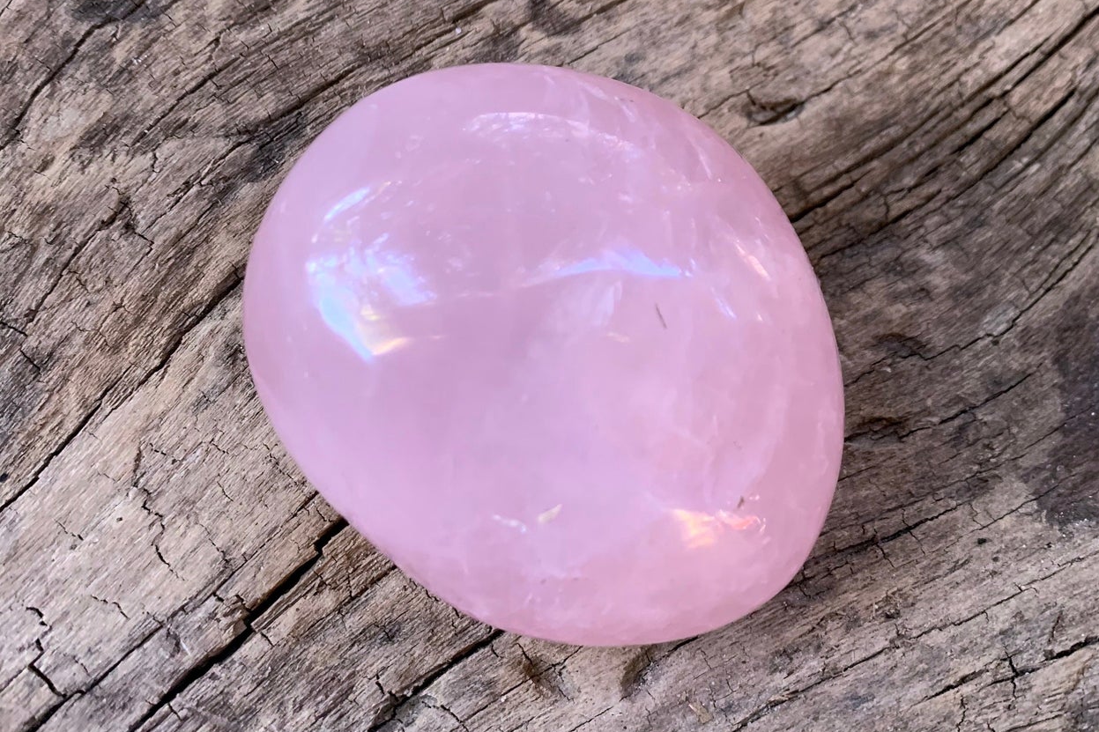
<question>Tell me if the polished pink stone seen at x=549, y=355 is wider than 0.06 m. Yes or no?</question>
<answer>No.</answer>
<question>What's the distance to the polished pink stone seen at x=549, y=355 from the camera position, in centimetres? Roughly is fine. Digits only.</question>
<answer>12</answer>
